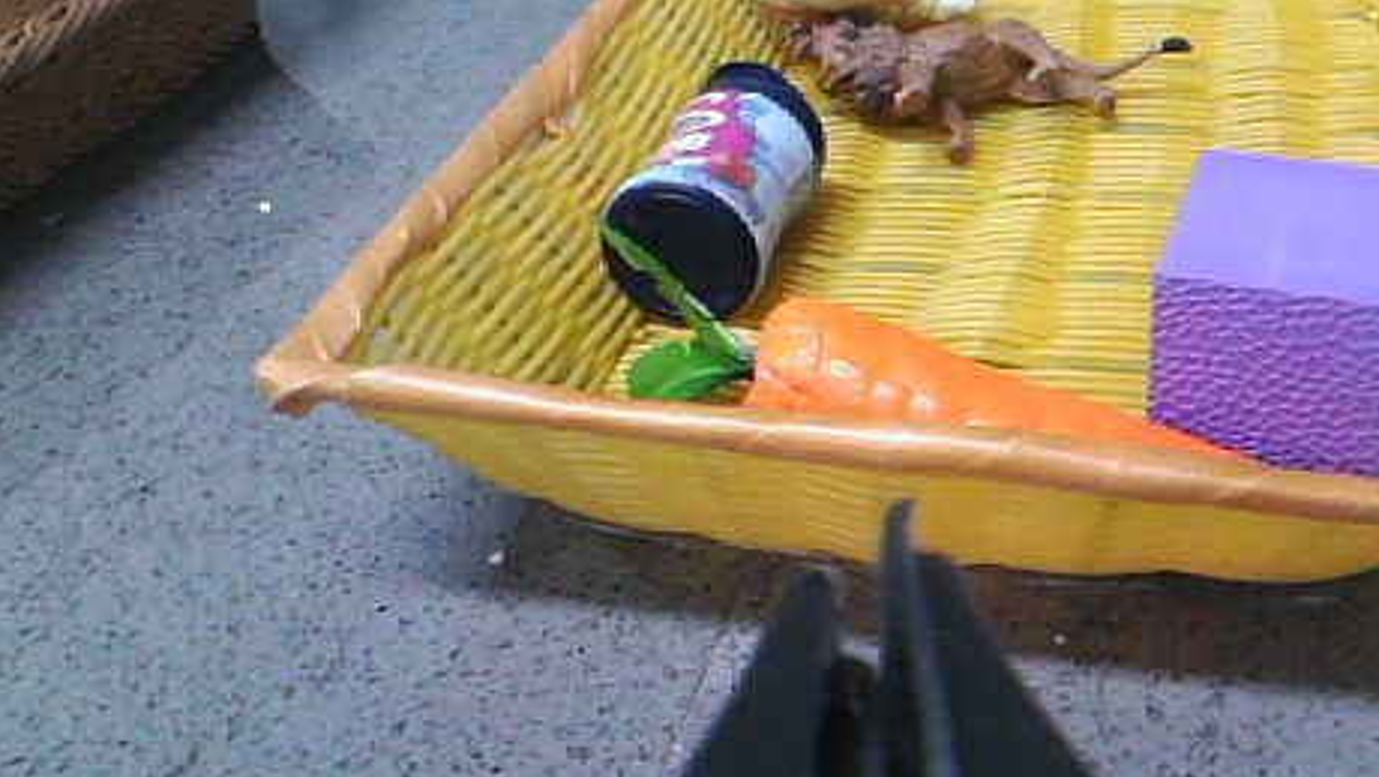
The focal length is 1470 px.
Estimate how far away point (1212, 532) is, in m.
0.296
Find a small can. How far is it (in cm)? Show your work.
Location: (729, 175)
Opposite edges: (671, 132), (786, 224)
Span in the image = √((786 - 671)² + (224 - 132)²) = 147 px
Actual span ≈ 4.3 cm
Depth = focal length × actual span / span in the image = 1470 × 4.3 / 147 = 43.0 cm
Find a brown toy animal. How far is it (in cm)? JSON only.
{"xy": [897, 76], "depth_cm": 49.6}
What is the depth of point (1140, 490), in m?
0.281
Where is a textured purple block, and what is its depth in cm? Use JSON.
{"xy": [1305, 280], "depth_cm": 31.5}
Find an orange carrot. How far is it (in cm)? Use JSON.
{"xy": [831, 355], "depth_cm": 34.4}
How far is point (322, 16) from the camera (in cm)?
65.3
